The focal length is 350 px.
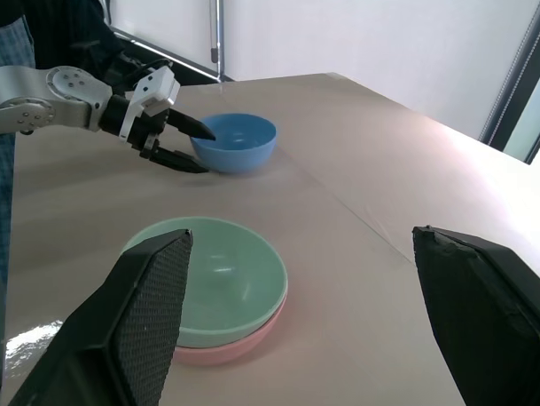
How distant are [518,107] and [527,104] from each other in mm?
21

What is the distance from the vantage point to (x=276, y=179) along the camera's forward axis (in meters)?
0.508

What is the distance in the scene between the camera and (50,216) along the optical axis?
39.9 centimetres

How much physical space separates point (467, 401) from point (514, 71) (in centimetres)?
109.4

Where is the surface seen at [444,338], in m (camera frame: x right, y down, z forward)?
(0.041, 0.032, 0.082)

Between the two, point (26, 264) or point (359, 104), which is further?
point (359, 104)

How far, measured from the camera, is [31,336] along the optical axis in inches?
11.40

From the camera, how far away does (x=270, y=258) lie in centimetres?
33.1

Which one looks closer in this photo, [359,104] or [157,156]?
[157,156]

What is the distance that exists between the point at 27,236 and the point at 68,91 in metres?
0.167

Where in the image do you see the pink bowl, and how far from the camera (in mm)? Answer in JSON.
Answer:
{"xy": [237, 346], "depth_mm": 266}

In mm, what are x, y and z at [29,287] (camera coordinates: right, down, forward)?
(-228, 80, 328)

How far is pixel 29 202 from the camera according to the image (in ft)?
1.360

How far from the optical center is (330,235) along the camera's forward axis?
423 mm

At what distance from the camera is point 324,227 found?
0.434 meters

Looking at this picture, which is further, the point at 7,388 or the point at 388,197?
the point at 388,197

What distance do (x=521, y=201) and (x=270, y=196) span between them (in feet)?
1.262

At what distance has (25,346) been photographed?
282mm
